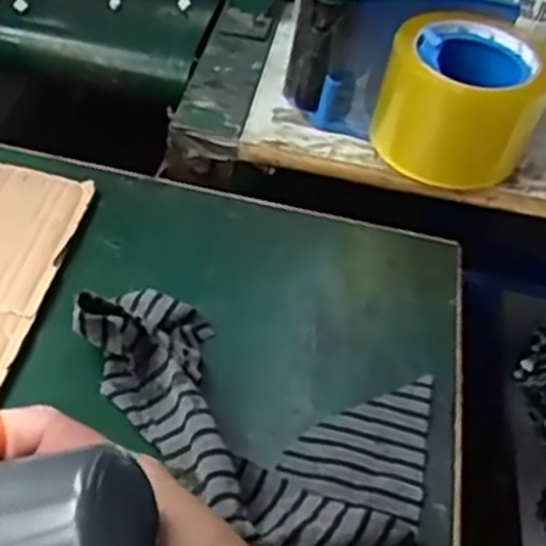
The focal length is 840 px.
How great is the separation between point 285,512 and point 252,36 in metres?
0.414

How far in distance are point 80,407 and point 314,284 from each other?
16.8 centimetres

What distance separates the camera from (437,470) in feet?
1.489

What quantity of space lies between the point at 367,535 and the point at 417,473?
61 millimetres

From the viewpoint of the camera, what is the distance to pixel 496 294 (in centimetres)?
83.8

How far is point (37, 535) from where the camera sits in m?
0.236

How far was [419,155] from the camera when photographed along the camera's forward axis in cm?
57.3

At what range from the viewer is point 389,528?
407 millimetres

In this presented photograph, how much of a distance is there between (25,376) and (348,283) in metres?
0.210

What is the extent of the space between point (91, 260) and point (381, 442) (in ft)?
0.672

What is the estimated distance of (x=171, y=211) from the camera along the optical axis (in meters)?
0.561

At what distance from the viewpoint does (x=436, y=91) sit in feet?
1.780

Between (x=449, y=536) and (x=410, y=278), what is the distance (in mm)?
175

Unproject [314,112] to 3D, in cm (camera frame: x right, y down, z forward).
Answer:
(2.8, -11.5, 61.1)

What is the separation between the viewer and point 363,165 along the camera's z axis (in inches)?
23.35

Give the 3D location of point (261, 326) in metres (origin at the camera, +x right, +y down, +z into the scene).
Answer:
(-0.008, 0.032, 0.502)

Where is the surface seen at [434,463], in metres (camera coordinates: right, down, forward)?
(0.083, 0.100, 0.457)

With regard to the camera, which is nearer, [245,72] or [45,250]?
[45,250]

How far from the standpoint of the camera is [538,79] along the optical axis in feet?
1.811
